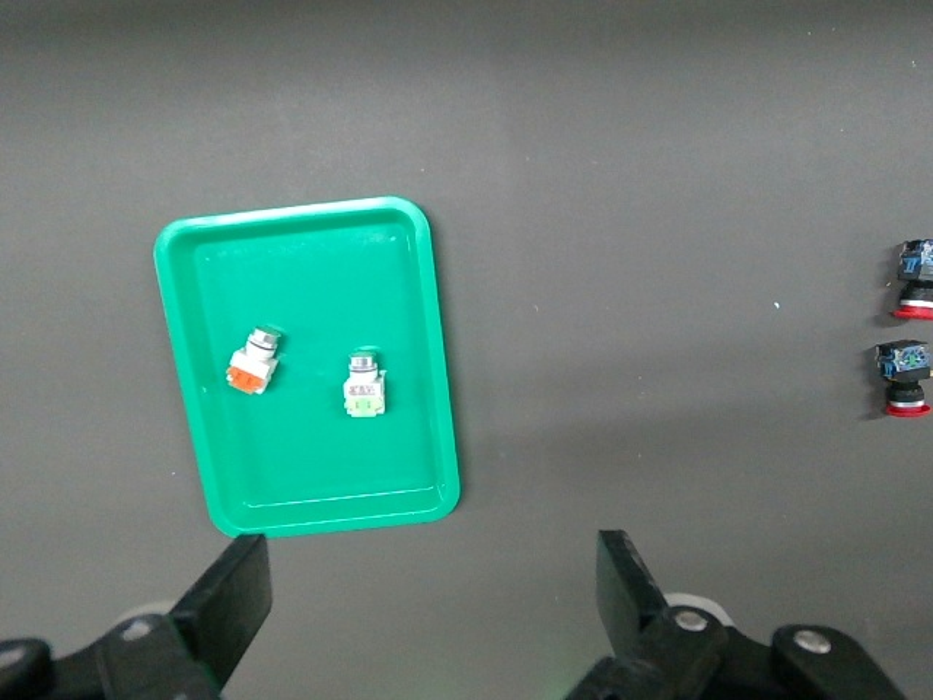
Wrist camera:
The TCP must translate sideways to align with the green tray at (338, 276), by 4.8 inches left.
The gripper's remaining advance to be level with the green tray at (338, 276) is 16.3 inches.
